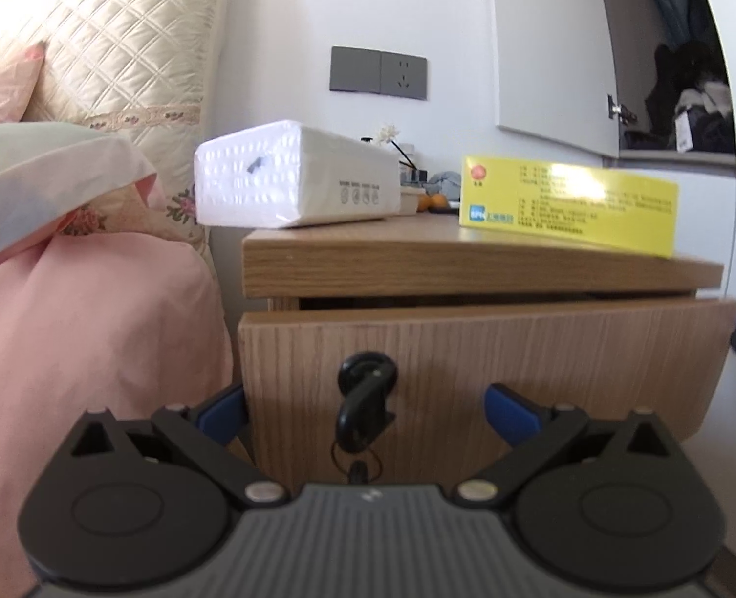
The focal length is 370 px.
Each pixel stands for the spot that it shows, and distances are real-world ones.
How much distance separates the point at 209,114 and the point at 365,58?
28.0 cm

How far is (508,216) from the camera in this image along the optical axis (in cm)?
23.2

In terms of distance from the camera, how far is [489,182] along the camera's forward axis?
0.233 metres

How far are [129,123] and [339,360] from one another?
441 mm

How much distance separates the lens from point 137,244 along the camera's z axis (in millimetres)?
289

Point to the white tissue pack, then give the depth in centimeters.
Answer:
(298, 185), 17.3 centimeters

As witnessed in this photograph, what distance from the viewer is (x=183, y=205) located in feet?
1.364

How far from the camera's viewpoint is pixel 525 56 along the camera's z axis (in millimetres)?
548

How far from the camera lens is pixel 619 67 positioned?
22.87 inches

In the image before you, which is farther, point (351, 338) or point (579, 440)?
point (351, 338)

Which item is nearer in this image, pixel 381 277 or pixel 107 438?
pixel 107 438

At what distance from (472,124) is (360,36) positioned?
0.259 metres

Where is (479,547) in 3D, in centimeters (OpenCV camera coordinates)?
(1.7, 3.8, 4.4)

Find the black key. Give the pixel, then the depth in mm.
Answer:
[362, 406], 110 mm

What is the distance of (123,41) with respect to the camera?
1.016 feet

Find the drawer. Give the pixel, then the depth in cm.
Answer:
[484,361], 13.7 cm

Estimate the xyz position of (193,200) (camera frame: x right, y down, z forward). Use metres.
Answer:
(-0.230, -0.130, 0.425)

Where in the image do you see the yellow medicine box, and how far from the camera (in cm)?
(570,202), 20.8 cm

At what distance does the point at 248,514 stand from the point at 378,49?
2.175 ft

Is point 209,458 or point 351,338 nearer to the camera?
point 209,458

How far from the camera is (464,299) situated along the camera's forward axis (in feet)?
0.571
